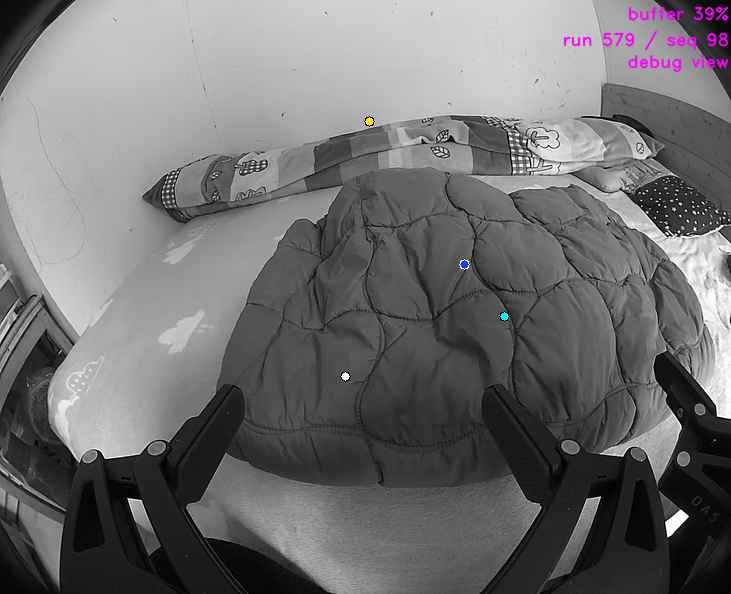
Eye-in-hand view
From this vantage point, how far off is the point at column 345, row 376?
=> Around 17.4 centimeters.
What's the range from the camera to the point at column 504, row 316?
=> The depth is 16.9 centimeters.
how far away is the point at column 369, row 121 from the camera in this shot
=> 90.7 centimeters or so.
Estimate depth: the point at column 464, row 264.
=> Maybe 20.3 centimeters.
